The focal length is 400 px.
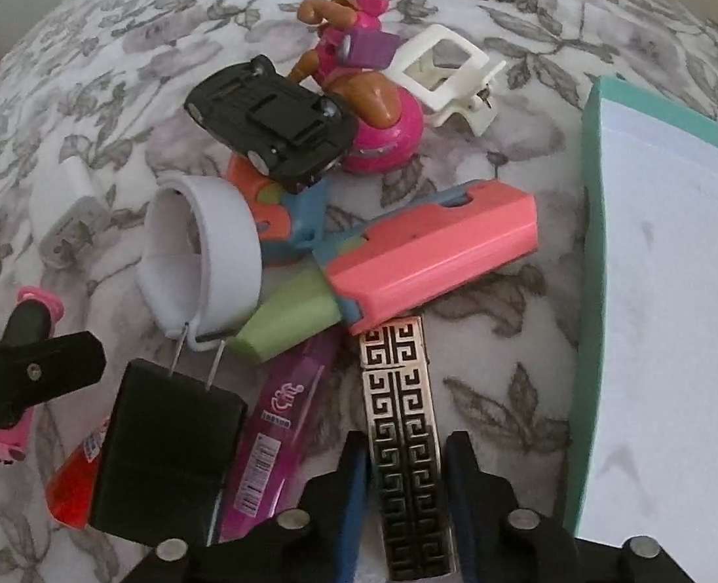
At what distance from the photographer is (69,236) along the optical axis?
0.527 feet

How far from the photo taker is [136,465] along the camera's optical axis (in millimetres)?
89

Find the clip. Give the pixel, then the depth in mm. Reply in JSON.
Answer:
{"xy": [406, 440], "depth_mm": 106}

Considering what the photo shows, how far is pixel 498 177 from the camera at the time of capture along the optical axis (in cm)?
15.8

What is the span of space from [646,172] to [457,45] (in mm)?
107

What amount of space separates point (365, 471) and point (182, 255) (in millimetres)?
104

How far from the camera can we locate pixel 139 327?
0.150 meters

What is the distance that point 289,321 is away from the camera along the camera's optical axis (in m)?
0.114

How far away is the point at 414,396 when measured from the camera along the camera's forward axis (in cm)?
11.2

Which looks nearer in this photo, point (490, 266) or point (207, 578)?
point (207, 578)

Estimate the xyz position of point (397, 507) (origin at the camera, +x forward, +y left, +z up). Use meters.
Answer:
(0.099, -0.010, -0.059)

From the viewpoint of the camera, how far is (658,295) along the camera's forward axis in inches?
5.00

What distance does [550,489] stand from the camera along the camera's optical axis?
109 millimetres

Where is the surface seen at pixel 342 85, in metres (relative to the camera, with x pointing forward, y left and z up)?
(0.133, 0.008, 0.075)

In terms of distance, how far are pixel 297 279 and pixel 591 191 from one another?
4.37 inches

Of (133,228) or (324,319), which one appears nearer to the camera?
(324,319)

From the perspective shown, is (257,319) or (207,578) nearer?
(207,578)

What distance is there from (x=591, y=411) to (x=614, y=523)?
50 mm
